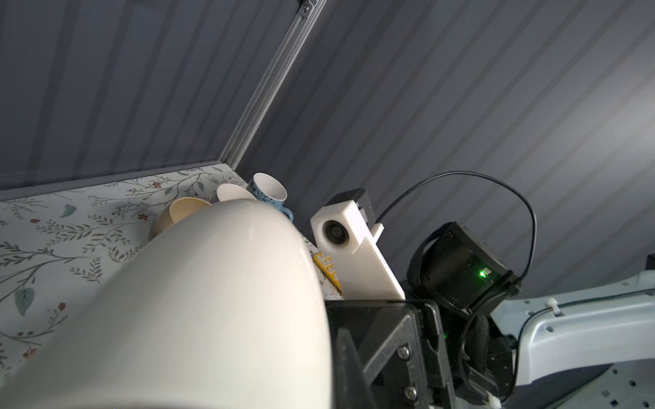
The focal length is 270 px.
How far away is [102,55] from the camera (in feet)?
1.142

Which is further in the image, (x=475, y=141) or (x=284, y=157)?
(x=284, y=157)

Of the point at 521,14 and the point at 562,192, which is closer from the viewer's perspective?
the point at 521,14

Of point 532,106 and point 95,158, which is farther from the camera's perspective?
point 532,106

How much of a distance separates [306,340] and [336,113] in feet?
2.120

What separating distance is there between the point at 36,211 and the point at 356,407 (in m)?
0.481

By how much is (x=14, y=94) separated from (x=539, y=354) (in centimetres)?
61.8

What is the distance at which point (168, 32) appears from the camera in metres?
0.398

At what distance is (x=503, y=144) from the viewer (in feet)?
1.883

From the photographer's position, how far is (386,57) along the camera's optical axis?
1.979ft

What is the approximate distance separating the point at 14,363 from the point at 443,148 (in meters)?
0.706

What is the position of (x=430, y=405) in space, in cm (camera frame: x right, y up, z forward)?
(6.7, -12.2, 18.1)

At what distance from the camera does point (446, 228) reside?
0.824 ft

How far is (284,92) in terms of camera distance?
0.696m

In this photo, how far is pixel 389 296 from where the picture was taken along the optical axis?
0.681 ft

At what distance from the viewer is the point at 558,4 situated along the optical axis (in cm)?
49.5

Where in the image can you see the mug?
[209, 306]

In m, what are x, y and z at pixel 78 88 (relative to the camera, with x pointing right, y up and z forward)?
(-0.336, 0.146, 0.351)
